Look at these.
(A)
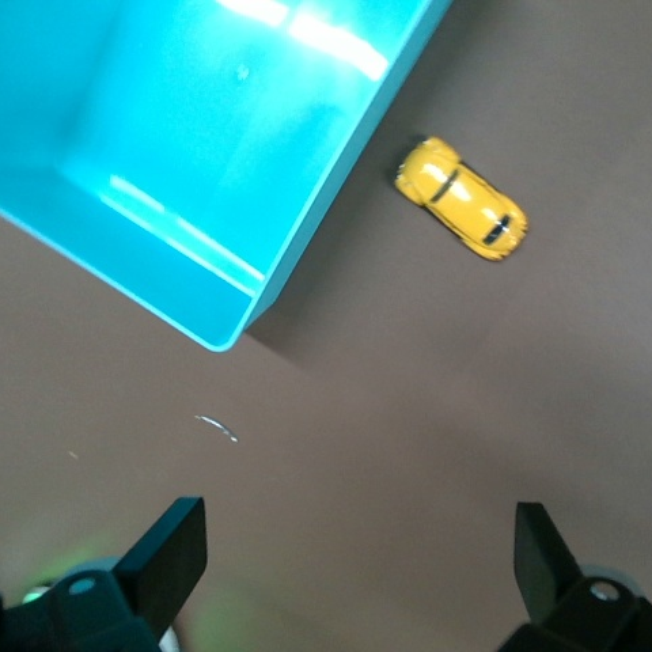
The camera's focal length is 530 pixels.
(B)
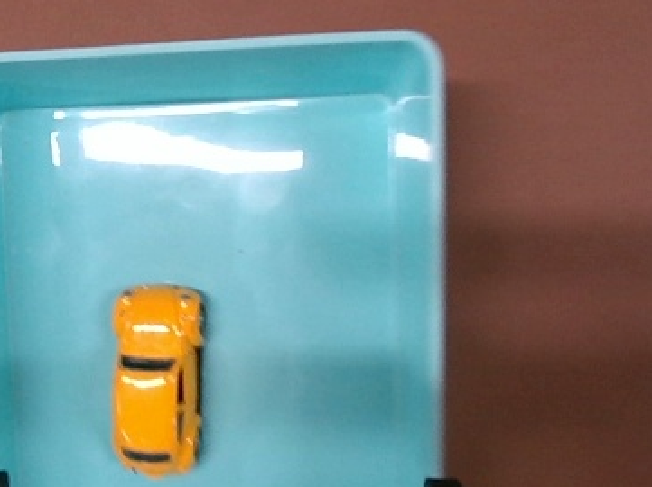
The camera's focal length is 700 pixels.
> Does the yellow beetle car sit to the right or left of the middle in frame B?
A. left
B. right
A
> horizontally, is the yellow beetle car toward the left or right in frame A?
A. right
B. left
A
